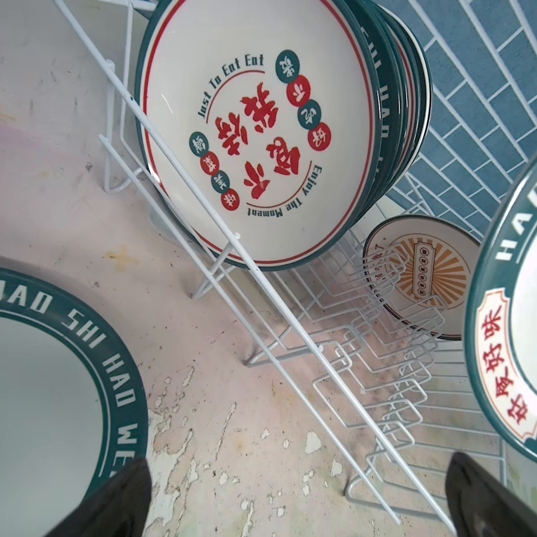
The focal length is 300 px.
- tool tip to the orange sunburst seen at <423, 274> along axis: 29 centimetres.
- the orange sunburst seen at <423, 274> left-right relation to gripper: Right.
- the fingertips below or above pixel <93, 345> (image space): Below.
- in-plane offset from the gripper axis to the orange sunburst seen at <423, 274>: Right 17 centimetres / down 7 centimetres.
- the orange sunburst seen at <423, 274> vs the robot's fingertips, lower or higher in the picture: Higher.
